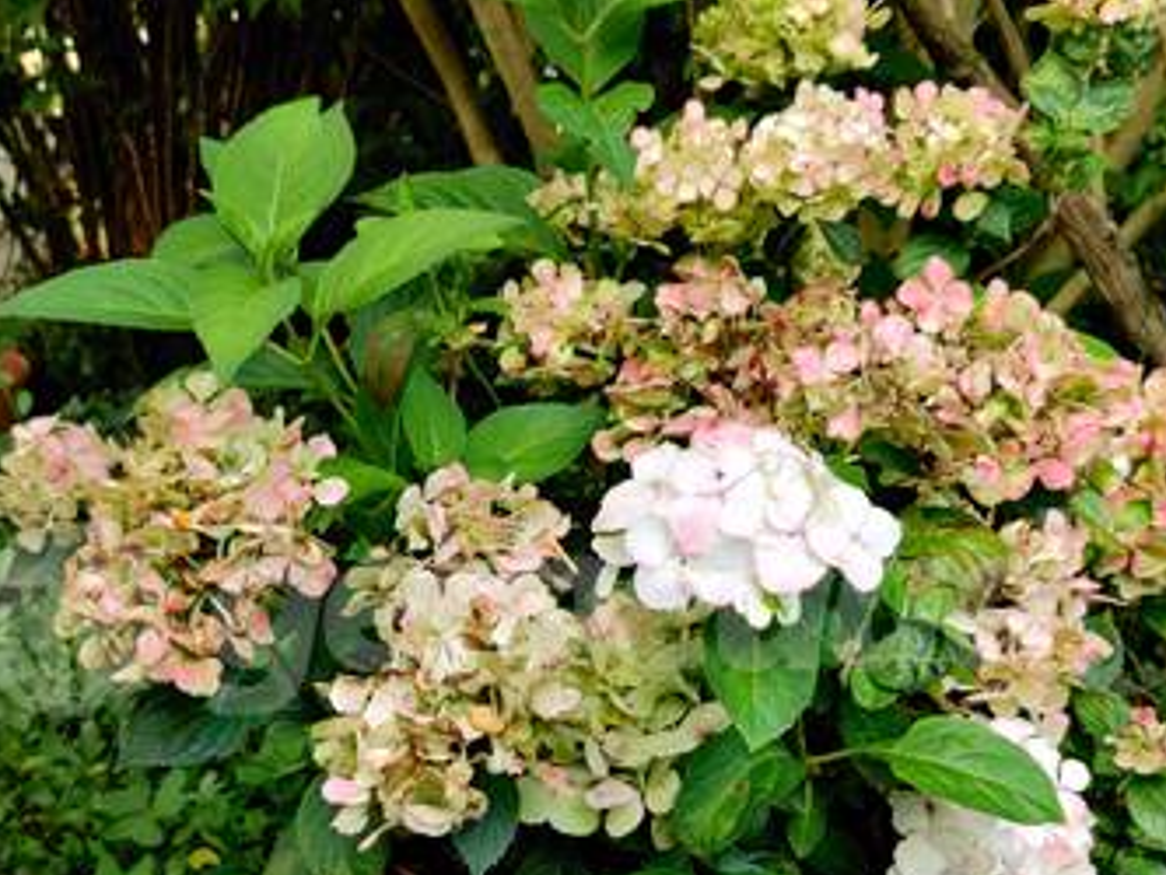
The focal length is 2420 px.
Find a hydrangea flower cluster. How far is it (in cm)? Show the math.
Position in the image: (796, 166)
Edges: (537, 204), (1020, 131)
Span in the image = √((1020 - 537)² + (204 - 131)²) = 488 px
True span ≈ 29.2 cm
Depth = focal length · true span / span in the image = 2420 · 29.2 / 488 = 144.8 cm
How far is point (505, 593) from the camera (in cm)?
132.4
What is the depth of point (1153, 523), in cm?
144.0
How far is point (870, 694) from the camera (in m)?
1.361
